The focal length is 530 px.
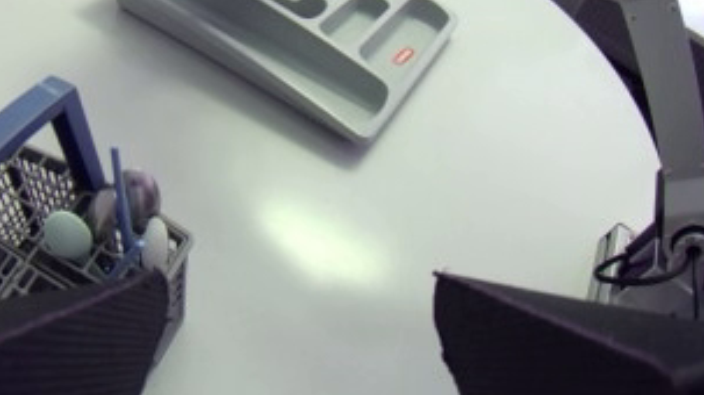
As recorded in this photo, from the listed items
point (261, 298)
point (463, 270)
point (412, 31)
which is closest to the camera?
point (261, 298)

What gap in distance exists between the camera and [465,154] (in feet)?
1.815

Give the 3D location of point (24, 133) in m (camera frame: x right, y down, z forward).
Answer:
(-0.134, -0.024, 0.185)

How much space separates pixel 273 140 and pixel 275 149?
0.037 ft

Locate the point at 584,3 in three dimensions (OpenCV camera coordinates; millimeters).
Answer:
(1047, -826, 2057)

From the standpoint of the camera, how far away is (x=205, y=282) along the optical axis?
15.52 inches

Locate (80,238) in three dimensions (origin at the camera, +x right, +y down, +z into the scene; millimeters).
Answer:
(-134, 23, 237)

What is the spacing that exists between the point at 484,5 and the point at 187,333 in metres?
0.642

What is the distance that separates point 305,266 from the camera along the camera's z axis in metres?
0.428

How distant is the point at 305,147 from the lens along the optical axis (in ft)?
1.635

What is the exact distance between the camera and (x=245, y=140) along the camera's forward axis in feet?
1.584

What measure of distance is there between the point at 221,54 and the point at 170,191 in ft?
0.531

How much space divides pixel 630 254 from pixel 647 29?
0.225 metres

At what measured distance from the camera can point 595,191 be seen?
58.0 centimetres

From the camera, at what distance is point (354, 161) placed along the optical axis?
50.5 centimetres

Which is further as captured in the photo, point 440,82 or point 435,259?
point 440,82

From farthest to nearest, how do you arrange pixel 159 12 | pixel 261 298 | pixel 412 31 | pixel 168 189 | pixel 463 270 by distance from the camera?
pixel 412 31 → pixel 159 12 → pixel 463 270 → pixel 168 189 → pixel 261 298

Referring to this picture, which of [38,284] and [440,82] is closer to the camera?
[38,284]

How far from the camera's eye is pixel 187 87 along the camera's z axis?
502 mm

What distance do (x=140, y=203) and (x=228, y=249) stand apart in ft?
0.514

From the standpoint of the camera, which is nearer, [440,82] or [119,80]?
[119,80]

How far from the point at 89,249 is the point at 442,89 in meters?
0.458

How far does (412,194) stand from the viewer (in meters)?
0.502
